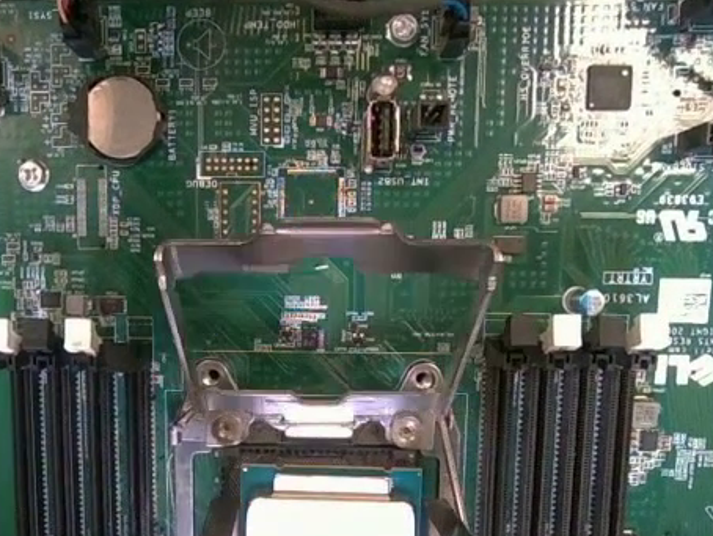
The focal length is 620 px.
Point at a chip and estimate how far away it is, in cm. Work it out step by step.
Pixel: (608, 82)
Opposite edges: (586, 88), (632, 88)
Span in the image = 632 - 586 = 46 px
Real span: about 1.1 cm
Depth = focal length * real span / span in the image = 620 * 1.1 / 46 = 14.8 cm
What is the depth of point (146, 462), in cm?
16.5
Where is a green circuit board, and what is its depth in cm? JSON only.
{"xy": [666, 231], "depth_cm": 15.5}
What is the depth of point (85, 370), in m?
0.160
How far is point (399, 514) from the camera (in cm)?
13.7
